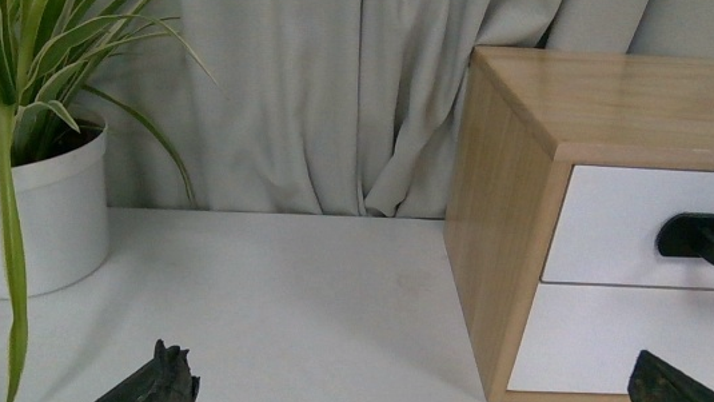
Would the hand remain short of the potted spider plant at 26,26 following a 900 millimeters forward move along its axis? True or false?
False.

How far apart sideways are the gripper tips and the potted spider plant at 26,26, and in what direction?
Left 26.2 centimeters.

